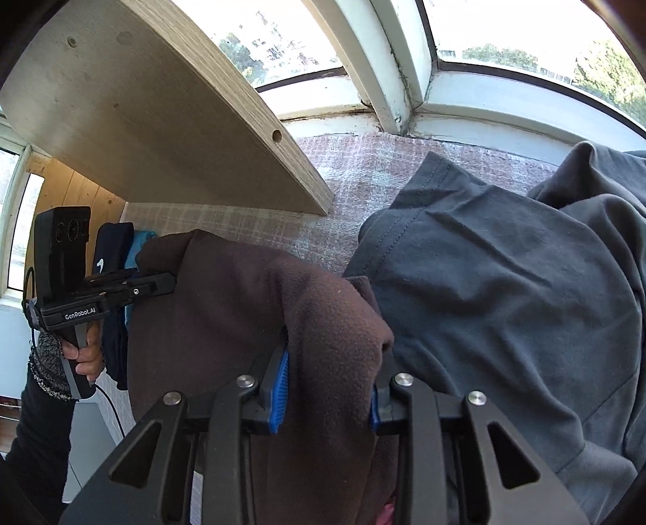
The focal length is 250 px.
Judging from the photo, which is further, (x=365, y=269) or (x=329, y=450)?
(x=365, y=269)

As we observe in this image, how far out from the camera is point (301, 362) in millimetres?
96

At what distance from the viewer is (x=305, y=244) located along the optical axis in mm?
158

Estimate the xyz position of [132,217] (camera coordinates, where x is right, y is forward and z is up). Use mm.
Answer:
(-287, 287, 80)

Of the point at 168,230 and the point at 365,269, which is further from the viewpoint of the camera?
the point at 168,230

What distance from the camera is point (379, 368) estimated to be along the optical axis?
8.9cm

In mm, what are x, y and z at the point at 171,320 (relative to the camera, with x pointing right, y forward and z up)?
(-131, 183, -43)

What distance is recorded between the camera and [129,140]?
141mm

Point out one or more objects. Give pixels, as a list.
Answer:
- window (363, 60)

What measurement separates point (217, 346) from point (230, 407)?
0.099m

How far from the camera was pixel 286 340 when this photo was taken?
108 millimetres

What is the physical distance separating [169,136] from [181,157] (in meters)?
0.021

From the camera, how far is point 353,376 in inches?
3.25

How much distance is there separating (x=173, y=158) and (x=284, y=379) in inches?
6.94

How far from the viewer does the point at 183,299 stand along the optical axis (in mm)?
181

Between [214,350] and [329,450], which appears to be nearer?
[329,450]

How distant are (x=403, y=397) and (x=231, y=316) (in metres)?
0.120

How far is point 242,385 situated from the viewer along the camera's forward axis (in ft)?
0.260
